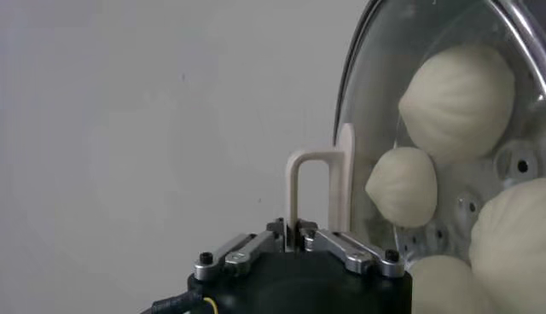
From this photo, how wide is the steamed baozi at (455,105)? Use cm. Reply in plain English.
Side to side, the width of the steamed baozi at (455,105) is about 6.6 centimeters.
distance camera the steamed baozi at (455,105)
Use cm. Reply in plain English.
The distance between the lens and the steamed baozi at (455,105) is 17.3 centimeters.
